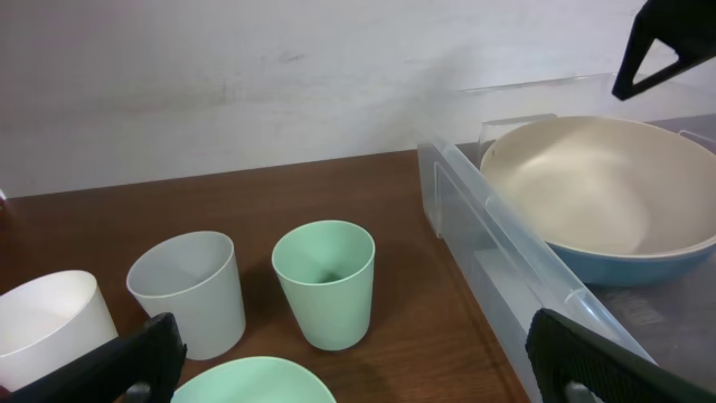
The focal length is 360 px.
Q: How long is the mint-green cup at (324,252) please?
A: 10.1 cm
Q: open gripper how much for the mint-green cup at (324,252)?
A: 6.4 cm
